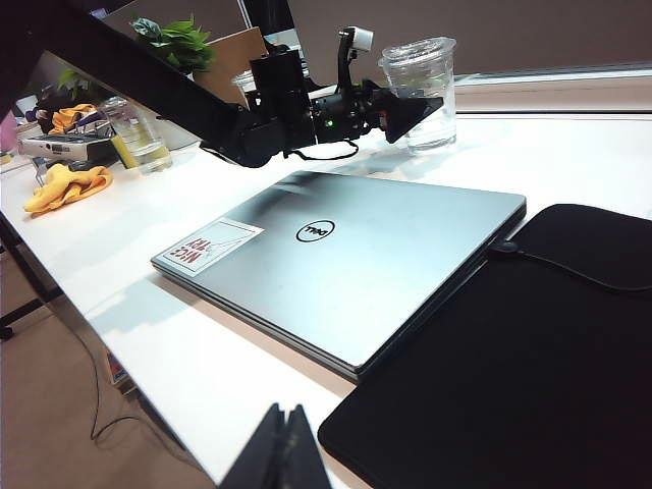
1. How far ahead along the tool axis is the thin silver laptop at (336,264) from the TCP?
A: 15.2 centimeters
B: 45.6 centimeters
C: 78.8 centimeters
D: 26.4 centimeters
D
